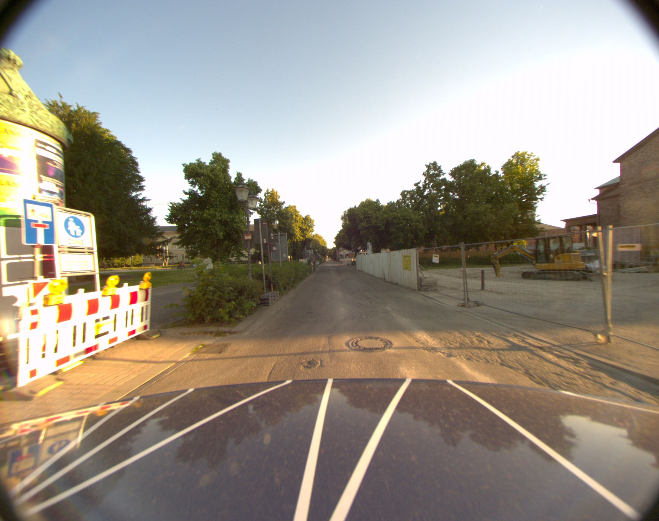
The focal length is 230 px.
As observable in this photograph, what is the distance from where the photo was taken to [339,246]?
2243 inches

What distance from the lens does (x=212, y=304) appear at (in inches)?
221

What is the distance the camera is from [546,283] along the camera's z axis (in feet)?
40.6

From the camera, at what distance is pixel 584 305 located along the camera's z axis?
22.4 feet

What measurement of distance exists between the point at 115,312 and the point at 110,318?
0.12 metres

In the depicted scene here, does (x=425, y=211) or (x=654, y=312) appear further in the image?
(x=425, y=211)

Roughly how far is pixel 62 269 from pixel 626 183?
201 feet

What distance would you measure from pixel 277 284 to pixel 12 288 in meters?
6.17

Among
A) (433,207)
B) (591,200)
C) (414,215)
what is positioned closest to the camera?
(414,215)

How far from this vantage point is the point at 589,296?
26.9 ft

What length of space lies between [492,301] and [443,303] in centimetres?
168

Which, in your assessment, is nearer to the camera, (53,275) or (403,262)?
(53,275)

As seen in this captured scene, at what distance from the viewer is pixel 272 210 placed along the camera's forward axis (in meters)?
45.2

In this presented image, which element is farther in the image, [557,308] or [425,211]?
[425,211]

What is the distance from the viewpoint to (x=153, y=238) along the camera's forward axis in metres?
20.6

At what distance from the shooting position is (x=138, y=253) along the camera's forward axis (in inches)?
865

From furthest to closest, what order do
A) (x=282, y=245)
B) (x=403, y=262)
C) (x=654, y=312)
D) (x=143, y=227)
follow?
(x=143, y=227)
(x=282, y=245)
(x=403, y=262)
(x=654, y=312)

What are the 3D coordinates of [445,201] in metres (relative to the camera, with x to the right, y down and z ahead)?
(15.67, -8.36, 31.70)

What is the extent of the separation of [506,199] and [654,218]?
17.8 meters

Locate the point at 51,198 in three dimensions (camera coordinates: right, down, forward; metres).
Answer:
(-5.15, -1.20, 4.26)

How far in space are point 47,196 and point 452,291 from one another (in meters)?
12.7

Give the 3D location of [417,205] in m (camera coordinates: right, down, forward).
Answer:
(13.12, -8.63, 34.90)

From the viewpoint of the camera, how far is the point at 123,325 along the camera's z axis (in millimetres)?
6073
